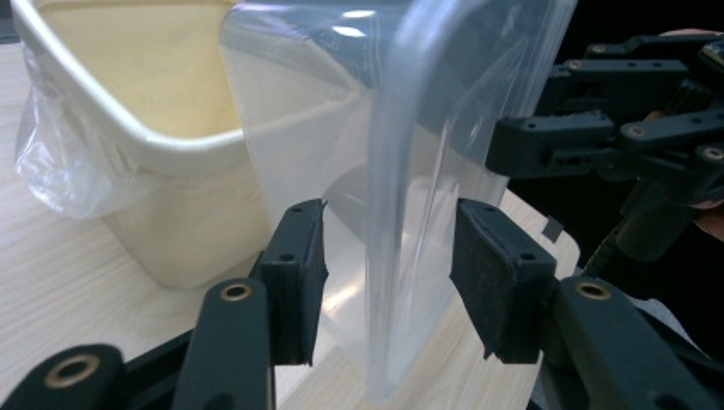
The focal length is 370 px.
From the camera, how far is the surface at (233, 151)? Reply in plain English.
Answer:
Seen from the camera, the surface at (233, 151) lies at a depth of 18.4 cm.
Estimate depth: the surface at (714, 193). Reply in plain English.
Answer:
The surface at (714, 193) sits 12.5 cm from the camera.
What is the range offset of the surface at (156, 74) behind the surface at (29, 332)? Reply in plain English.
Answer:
The camera's distance to the surface at (156, 74) is greater than its distance to the surface at (29, 332) by 6.6 cm.
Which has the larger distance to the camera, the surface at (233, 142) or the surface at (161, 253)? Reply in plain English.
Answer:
Between the surface at (233, 142) and the surface at (161, 253), the greater distance from the camera belongs to the surface at (161, 253).
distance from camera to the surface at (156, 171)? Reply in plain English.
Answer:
The distance from the camera to the surface at (156, 171) comes out to 17.4 cm.
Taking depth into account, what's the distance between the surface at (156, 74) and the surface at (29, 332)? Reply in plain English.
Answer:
The real-world distance between the surface at (156, 74) and the surface at (29, 332) is approximately 19.8 cm.
